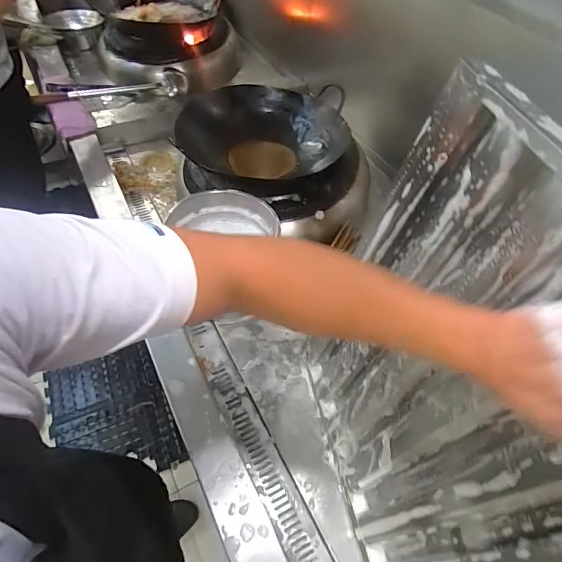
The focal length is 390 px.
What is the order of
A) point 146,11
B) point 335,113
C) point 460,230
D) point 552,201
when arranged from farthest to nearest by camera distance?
point 146,11 → point 335,113 → point 460,230 → point 552,201

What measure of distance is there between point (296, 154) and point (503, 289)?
827 mm

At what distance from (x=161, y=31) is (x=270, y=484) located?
1.403 m

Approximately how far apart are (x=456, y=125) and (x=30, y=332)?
17.00 inches

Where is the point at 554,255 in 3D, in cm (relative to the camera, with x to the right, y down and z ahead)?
(24.2, -2.2, 34.2)

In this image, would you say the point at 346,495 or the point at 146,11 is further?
the point at 146,11

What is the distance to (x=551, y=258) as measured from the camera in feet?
1.131

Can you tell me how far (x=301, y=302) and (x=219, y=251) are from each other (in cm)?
8.5

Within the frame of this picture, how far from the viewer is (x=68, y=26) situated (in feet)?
4.944

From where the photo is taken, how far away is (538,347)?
0.296m

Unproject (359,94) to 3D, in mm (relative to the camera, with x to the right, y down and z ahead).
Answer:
(297, -708, 1471)

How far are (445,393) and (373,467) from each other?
222 mm

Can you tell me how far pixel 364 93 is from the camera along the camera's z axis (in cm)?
146.1

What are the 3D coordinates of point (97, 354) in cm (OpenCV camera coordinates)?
(-14.3, 5.7, 30.1)

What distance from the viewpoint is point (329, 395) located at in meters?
0.768

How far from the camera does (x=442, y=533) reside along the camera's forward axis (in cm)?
48.0

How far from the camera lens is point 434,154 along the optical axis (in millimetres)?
442

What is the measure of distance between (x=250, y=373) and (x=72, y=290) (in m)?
0.592

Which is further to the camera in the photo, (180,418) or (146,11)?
(146,11)

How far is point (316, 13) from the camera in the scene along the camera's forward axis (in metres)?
1.485

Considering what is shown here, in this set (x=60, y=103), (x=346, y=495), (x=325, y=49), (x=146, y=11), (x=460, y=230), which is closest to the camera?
(x=460, y=230)

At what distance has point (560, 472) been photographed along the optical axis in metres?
0.330
